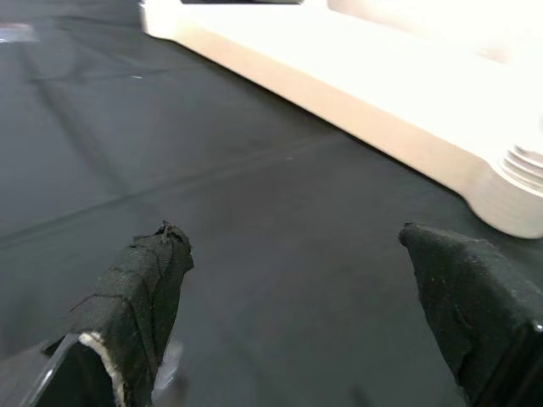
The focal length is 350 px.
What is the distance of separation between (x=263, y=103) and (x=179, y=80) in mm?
88

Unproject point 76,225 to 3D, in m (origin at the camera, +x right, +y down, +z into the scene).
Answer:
(-0.098, 0.012, 0.170)

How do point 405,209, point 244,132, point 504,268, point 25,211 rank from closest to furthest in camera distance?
point 504,268
point 25,211
point 405,209
point 244,132

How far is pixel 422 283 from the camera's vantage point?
93mm

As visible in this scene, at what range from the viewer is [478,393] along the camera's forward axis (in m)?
0.068

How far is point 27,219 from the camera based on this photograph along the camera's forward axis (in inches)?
6.68

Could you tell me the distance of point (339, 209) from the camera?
21.2 cm

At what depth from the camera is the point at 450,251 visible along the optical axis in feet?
0.260

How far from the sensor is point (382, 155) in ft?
0.922

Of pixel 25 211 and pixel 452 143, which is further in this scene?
pixel 452 143

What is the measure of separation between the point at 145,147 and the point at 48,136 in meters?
0.064

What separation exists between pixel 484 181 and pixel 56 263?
9.91 inches

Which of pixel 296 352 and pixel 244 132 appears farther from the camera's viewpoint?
pixel 244 132

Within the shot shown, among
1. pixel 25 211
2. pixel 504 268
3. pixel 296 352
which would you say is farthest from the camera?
pixel 25 211

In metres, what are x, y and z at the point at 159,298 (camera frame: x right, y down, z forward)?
(-0.026, 0.021, 0.077)

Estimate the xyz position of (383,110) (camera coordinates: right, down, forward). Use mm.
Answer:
(88, -74, 278)

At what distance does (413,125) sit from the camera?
0.264m

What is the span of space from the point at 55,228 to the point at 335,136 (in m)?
0.208

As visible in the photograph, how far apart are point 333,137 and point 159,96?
0.154 m

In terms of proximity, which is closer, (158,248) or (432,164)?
(158,248)

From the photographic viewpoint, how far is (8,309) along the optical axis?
131 mm

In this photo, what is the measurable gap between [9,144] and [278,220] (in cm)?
17.7

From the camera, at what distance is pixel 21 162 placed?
0.204m
